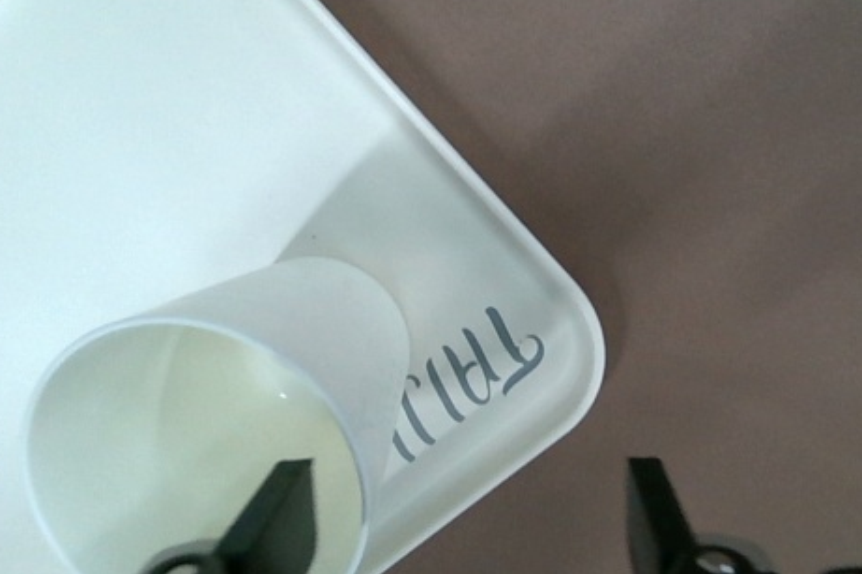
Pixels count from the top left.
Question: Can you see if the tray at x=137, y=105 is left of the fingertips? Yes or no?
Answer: Yes.

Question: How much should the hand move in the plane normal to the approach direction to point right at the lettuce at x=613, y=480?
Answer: Not in this picture.

